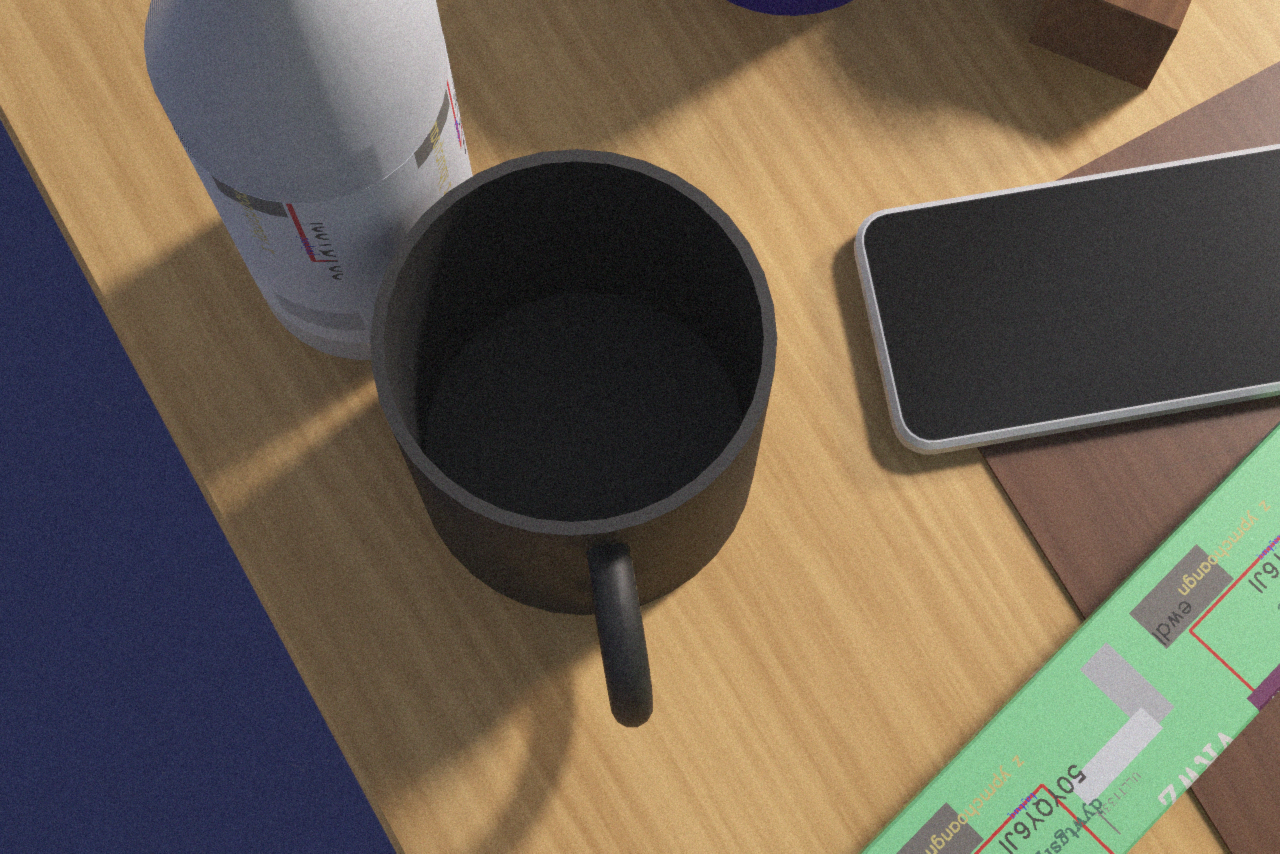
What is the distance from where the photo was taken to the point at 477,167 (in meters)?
0.562

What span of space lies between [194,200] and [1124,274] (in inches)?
10.00

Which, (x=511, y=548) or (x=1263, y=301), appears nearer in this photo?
(x=511, y=548)

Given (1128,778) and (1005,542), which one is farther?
(1005,542)

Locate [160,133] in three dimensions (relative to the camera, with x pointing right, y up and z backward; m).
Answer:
(-0.134, 0.082, -0.566)

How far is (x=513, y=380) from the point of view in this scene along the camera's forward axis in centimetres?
54.1

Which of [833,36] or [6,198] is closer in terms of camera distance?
[833,36]

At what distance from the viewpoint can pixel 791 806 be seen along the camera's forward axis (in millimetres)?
514

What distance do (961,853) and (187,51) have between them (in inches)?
9.81

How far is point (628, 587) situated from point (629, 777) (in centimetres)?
8.7

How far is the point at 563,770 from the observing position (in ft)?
1.694

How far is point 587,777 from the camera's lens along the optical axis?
1.692ft

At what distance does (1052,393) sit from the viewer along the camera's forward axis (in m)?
0.533

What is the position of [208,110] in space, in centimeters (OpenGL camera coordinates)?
(-8.9, 6.5, -41.7)

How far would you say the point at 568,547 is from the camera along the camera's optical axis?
451mm

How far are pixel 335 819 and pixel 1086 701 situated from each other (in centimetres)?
96.3

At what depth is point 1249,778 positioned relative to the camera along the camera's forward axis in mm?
514

